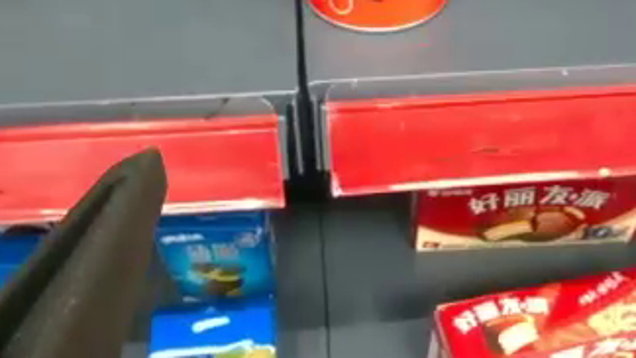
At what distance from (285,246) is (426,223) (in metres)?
0.163

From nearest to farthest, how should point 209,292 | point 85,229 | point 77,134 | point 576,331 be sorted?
1. point 85,229
2. point 77,134
3. point 576,331
4. point 209,292

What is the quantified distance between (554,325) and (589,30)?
0.319 metres

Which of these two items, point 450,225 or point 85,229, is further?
point 450,225

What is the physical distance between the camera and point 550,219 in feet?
2.219

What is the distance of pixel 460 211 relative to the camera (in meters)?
0.668

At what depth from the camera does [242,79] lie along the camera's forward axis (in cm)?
28.1

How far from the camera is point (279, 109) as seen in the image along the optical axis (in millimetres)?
281

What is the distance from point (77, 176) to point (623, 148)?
246mm

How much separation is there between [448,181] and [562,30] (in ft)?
0.294

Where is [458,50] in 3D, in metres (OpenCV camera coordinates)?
(0.065, -0.059, 0.290)

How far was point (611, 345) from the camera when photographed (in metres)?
0.540

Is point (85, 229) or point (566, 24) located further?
point (566, 24)

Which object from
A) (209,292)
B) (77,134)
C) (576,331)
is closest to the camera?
(77,134)

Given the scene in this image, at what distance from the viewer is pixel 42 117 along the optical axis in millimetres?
273

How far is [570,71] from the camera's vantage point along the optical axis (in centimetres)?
27.8

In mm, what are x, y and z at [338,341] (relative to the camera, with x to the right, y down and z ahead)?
(23, 167, 659)

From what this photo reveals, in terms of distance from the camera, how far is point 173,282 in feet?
2.276

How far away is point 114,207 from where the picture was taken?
0.108 metres

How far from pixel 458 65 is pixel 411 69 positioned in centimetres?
2.2

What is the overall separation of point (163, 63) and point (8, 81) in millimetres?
64

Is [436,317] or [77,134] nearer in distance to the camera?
[77,134]

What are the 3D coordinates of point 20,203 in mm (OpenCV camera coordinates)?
(-126, 11, 283)
